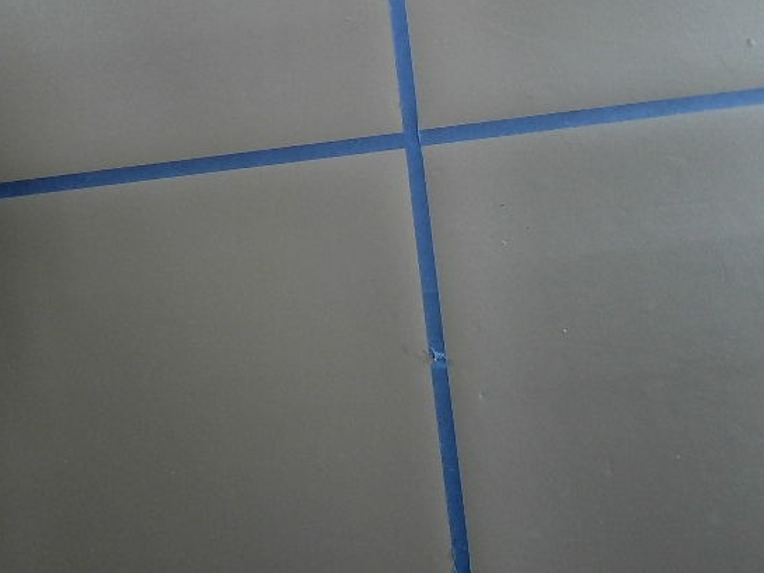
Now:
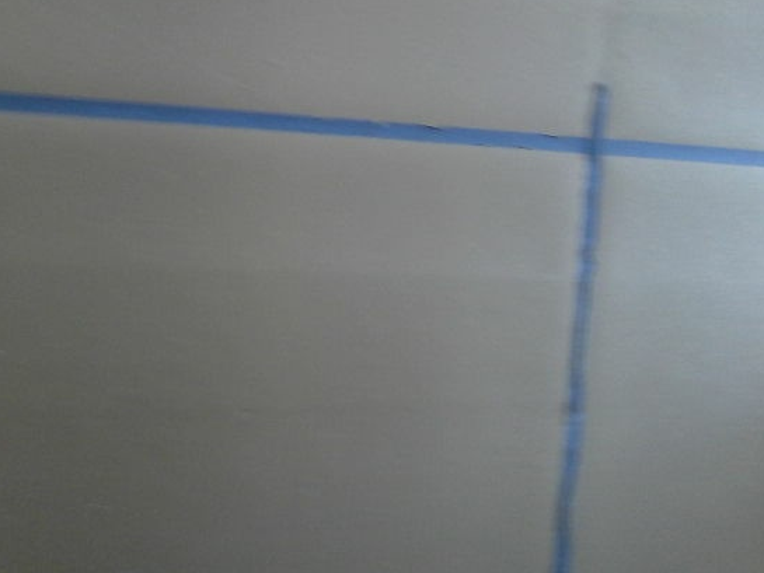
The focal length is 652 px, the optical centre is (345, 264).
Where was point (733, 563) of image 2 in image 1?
out of view
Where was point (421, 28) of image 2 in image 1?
out of view
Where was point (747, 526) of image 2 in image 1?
out of view
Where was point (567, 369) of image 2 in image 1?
out of view
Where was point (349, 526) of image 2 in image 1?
out of view
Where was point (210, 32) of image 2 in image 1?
[695, 30]
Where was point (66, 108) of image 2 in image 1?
[585, 120]
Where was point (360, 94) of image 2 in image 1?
out of view
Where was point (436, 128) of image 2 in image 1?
out of view
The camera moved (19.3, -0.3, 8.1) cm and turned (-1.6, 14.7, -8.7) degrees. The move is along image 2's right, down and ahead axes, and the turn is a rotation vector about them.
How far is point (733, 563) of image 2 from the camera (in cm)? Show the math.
Same point in image 1: out of view, so can't triangulate
Estimated depth ≈ 42.4 cm
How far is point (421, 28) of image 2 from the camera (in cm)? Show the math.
Same point in image 1: out of view, so can't triangulate
Estimated depth ≈ 36.6 cm
